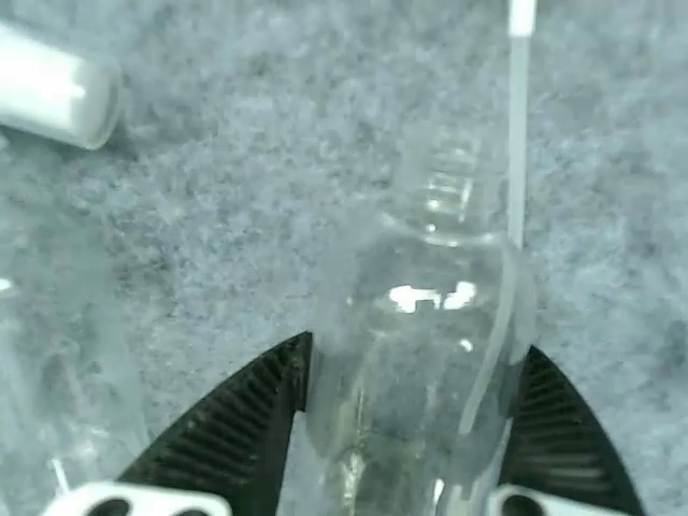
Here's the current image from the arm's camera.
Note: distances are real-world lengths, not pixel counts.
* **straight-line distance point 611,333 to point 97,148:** 0.125 m.
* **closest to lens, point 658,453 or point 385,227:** Point 385,227.
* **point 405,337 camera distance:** 0.115 m.
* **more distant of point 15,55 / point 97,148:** Point 97,148.
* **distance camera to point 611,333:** 0.118 m.
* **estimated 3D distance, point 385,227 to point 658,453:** 0.100 m.
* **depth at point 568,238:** 0.109 m.
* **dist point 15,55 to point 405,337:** 0.095 m.
